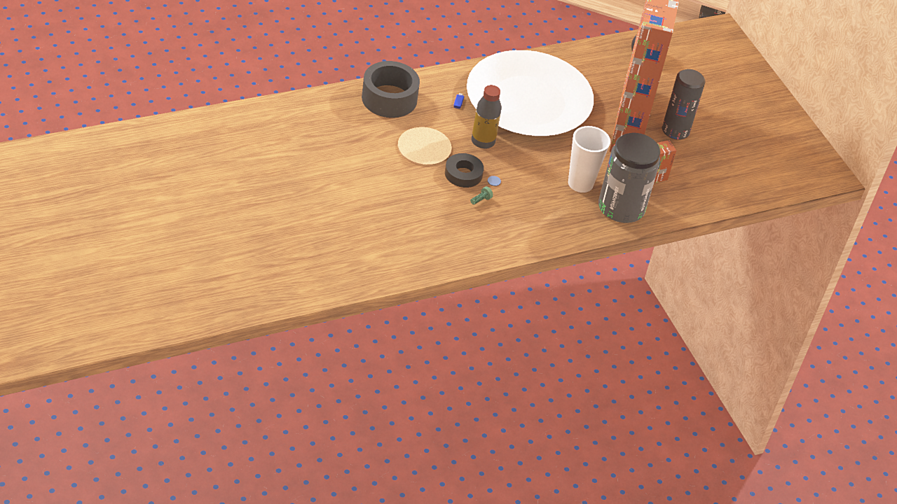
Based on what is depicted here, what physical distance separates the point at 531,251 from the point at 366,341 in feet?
3.18

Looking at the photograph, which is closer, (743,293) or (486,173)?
(486,173)

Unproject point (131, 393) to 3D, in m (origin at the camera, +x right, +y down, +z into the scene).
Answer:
(-0.682, 0.305, 3.498)

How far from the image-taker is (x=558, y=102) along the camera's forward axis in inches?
120.04

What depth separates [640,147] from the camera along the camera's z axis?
2775 millimetres

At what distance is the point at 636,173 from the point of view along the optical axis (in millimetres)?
2760

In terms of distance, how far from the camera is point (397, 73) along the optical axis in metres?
3.01

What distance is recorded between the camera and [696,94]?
115.75 inches

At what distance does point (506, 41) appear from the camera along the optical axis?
445.7 centimetres

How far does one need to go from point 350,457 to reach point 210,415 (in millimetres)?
314

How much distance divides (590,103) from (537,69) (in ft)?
0.46

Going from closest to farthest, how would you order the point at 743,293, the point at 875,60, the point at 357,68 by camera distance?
the point at 875,60, the point at 743,293, the point at 357,68

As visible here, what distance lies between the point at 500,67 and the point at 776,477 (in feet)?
3.74

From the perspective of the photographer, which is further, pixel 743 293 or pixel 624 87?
pixel 743 293

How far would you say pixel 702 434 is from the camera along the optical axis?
3.60m

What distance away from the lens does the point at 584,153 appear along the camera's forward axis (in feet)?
9.24

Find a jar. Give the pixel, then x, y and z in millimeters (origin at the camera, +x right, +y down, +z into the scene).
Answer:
(629, 178), at (309, -126, 2770)

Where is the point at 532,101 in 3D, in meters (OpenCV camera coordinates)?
(0.157, -0.281, 3.042)
